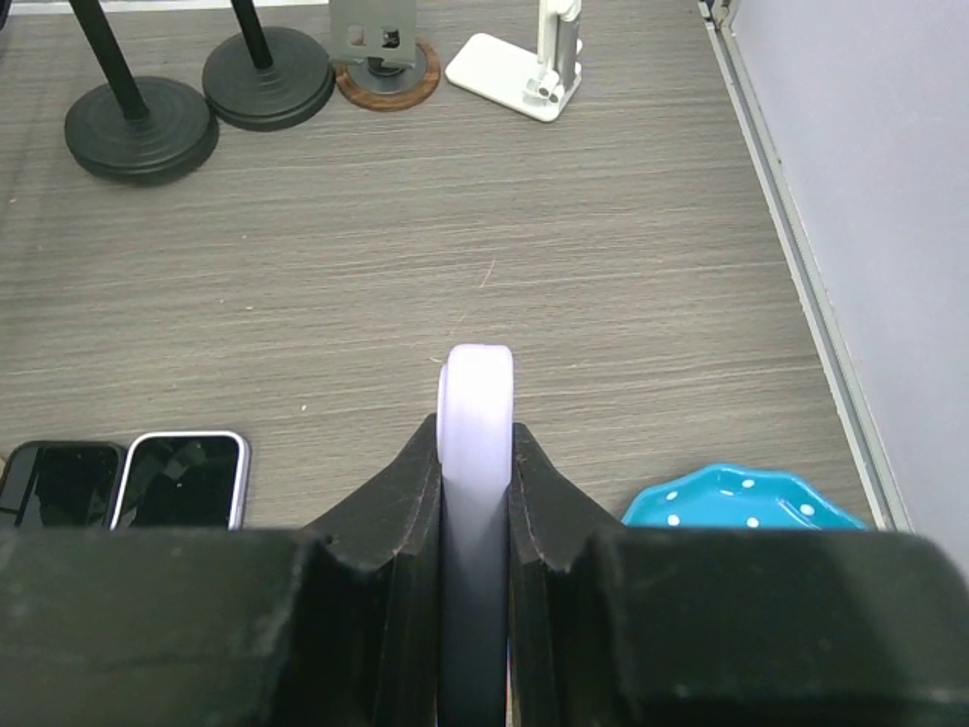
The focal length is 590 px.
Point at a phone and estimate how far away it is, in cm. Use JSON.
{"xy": [183, 480], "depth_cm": 36.7}
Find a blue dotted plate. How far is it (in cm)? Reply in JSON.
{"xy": [724, 496], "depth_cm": 37.5}
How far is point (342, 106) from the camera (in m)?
0.510
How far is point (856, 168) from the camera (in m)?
0.454
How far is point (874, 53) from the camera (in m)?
0.428
